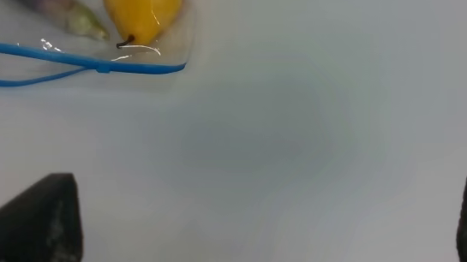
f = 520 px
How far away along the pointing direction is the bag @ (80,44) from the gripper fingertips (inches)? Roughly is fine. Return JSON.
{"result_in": 16}
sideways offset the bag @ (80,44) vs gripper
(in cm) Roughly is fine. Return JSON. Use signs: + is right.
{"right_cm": -16}
